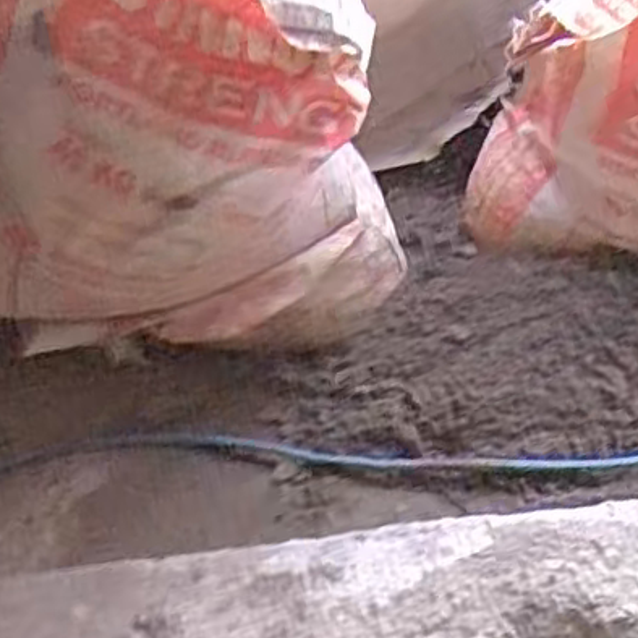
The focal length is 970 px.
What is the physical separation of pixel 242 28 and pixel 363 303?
1.056 feet

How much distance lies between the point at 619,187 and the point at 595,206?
0.106ft

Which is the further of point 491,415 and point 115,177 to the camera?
point 491,415

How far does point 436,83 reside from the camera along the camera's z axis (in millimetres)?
1061

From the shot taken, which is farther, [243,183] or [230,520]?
[230,520]

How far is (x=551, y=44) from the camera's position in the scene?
87.1cm

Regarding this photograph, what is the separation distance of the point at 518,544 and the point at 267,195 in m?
0.324

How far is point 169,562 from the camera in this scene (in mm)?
753

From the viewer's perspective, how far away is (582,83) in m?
0.854

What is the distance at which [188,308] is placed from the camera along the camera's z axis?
79.7 centimetres

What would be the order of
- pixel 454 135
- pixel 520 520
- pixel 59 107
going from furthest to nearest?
pixel 454 135
pixel 520 520
pixel 59 107

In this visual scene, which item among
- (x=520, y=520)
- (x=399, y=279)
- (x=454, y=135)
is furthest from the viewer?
(x=454, y=135)

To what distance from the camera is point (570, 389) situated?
0.849m

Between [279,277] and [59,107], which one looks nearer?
[59,107]

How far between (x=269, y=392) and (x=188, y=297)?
15.3cm

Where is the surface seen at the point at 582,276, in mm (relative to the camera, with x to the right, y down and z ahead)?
(238, -39, 887)

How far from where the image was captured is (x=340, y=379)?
88.4cm

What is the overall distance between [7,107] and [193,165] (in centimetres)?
13.9

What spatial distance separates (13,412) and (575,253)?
21.47 inches

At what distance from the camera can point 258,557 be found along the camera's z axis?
29.66 inches

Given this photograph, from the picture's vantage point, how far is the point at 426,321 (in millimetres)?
906

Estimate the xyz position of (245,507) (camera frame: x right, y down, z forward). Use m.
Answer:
(-0.063, 0.159, 0.829)

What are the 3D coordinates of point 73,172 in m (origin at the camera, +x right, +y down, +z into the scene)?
(-0.173, -0.103, 0.680)
